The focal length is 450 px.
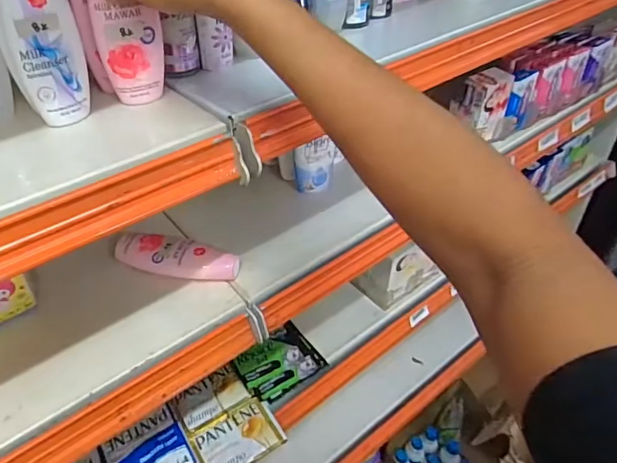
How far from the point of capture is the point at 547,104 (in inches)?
28.81

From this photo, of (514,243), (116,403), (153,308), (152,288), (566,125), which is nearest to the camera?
(514,243)

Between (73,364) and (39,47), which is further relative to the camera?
(73,364)

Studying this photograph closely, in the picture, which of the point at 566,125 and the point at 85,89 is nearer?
the point at 85,89

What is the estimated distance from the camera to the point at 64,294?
471mm

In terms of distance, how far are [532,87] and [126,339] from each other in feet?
2.048

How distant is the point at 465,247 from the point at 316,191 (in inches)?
14.27

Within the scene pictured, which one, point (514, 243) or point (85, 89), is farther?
point (85, 89)

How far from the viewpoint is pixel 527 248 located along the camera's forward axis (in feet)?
0.826

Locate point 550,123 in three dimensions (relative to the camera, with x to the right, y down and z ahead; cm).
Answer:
(36.0, -17.1, 75.2)

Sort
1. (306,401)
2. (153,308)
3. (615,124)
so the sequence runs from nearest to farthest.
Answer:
(153,308)
(306,401)
(615,124)

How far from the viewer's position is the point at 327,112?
0.258m

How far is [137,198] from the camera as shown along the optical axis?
0.289 meters

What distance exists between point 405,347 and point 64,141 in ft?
2.815

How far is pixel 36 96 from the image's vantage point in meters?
0.297

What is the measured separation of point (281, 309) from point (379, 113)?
0.278 m

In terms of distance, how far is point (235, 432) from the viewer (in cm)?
56.1

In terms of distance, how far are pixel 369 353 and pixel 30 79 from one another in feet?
1.871

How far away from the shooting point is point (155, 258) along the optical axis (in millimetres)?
464

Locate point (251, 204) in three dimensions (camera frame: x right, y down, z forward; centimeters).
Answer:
(-8.0, -3.7, 59.9)

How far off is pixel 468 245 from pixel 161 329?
28.9 cm

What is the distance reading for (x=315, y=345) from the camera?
67.5cm

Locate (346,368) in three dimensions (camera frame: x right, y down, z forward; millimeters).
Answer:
(45, 187, 681)
